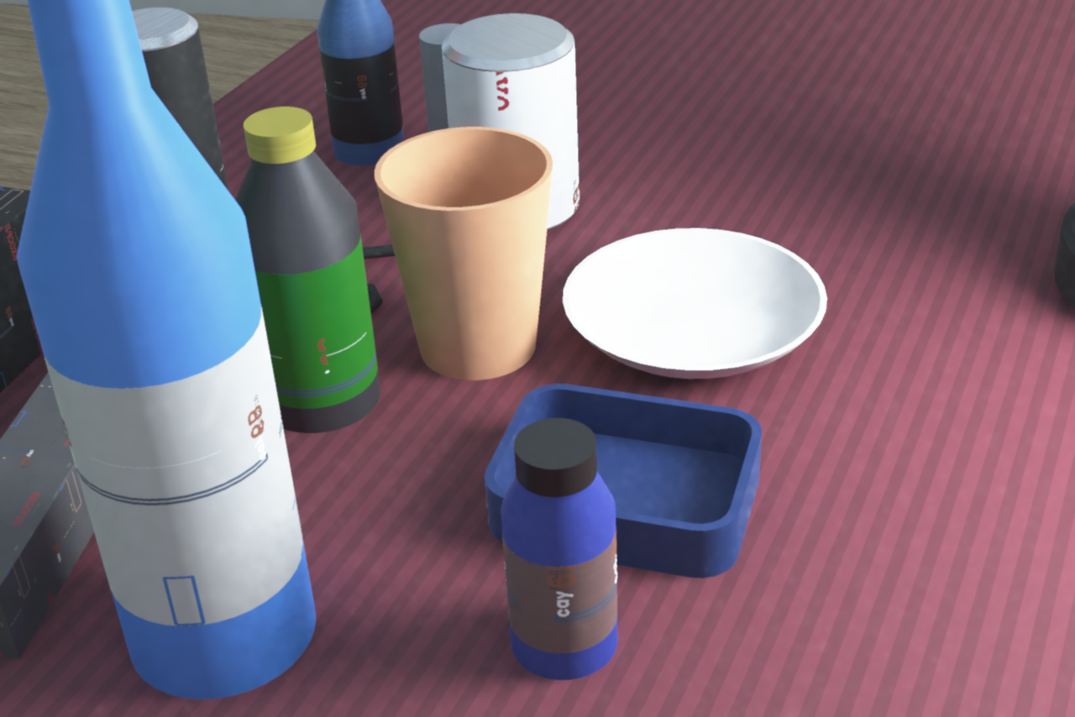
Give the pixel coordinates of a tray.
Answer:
(653, 473)

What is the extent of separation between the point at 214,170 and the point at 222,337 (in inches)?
14.24

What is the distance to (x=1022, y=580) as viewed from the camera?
60.8 cm

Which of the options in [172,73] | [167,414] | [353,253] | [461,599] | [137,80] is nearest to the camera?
[137,80]

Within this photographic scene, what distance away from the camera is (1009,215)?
852 millimetres

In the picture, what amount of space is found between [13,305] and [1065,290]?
0.54 meters

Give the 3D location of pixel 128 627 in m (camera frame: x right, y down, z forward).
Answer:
(-0.158, 0.104, 0.568)

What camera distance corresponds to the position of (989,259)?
814 millimetres

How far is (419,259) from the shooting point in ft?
2.29

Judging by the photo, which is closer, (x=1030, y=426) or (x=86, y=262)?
(x=86, y=262)

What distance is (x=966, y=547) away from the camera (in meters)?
0.62

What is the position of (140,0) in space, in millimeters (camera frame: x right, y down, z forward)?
(-1004, -906, 3722)

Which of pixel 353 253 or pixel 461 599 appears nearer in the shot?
pixel 461 599

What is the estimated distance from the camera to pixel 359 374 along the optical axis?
704 mm

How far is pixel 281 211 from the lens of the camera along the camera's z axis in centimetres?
64.8

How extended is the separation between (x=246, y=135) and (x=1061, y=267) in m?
0.43

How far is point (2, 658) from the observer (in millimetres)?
596

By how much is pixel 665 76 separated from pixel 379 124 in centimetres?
22.2
